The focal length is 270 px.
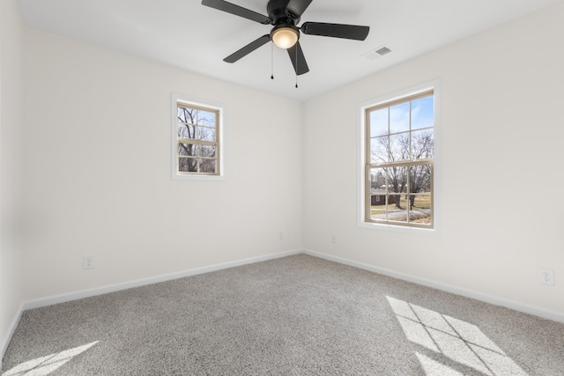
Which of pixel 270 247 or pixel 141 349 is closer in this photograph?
pixel 141 349

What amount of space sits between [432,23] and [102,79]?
3.35 m

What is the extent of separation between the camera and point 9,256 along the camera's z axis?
6.72 ft

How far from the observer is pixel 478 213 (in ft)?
8.86

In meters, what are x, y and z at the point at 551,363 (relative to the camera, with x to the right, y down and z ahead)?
(1.69, 1.10, 1.71)

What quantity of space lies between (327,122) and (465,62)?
75.7 inches

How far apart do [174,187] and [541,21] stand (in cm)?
398

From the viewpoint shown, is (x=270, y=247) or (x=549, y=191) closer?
(x=549, y=191)

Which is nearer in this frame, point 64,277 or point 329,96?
point 64,277

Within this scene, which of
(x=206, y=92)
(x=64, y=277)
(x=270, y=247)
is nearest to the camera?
(x=64, y=277)

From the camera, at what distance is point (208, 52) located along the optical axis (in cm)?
302

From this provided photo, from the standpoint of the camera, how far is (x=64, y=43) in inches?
107

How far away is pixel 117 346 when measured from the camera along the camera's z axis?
191 cm

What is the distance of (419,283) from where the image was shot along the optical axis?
10.3ft

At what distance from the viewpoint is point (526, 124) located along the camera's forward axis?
7.90ft

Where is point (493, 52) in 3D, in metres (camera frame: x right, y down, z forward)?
(2.01, -1.29, 2.59)

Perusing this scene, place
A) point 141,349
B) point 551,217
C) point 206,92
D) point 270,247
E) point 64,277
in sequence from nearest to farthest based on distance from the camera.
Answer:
point 141,349 → point 551,217 → point 64,277 → point 206,92 → point 270,247

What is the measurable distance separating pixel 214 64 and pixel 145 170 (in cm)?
152

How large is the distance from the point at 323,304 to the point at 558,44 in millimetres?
3004

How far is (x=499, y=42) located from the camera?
2.56 metres

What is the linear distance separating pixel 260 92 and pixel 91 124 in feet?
7.60

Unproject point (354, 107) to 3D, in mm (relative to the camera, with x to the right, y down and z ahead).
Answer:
(1032, -1139, 3871)

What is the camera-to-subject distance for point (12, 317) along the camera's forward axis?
2.13m
